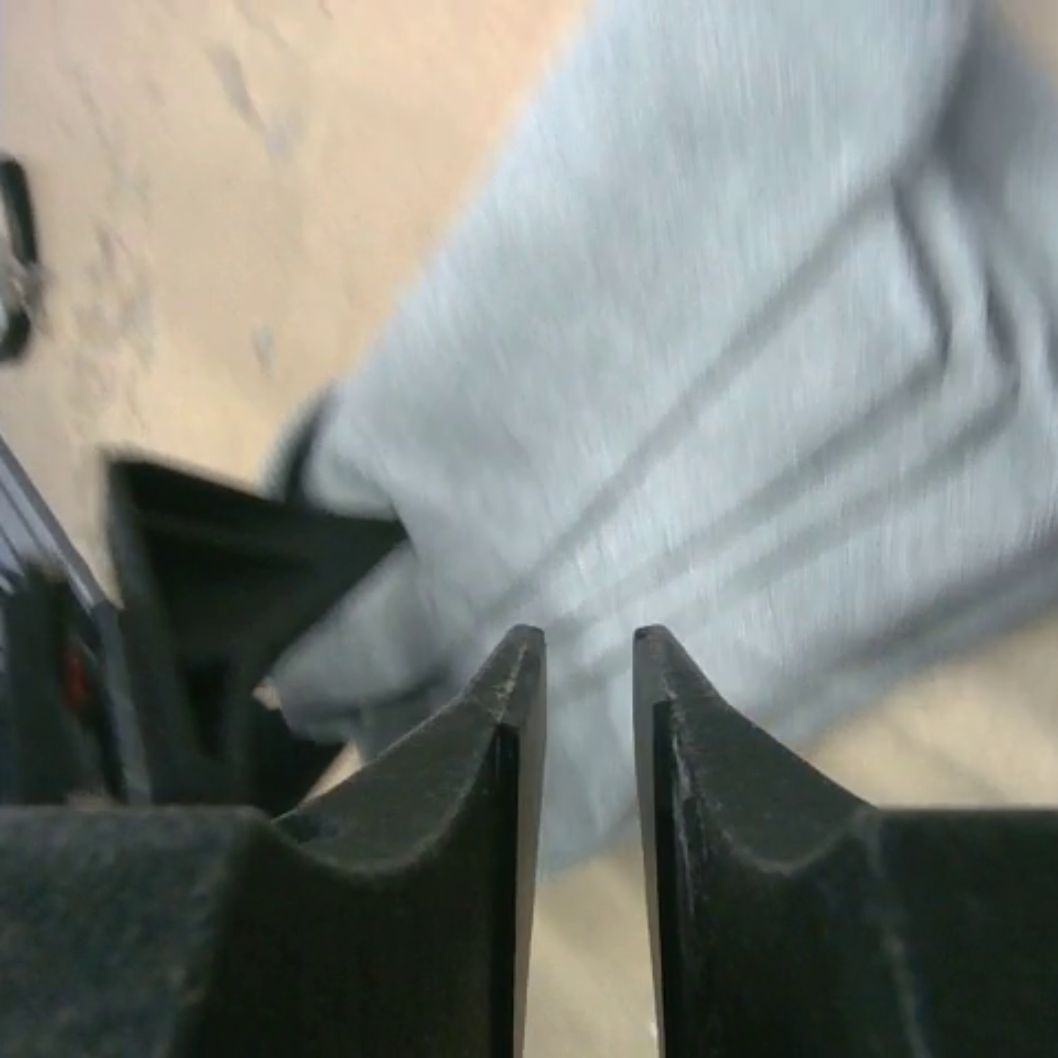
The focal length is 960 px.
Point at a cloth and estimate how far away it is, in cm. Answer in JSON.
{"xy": [803, 386], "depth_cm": 17.9}
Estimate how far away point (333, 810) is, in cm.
7.8
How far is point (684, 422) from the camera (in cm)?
19.6
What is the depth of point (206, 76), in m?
0.35
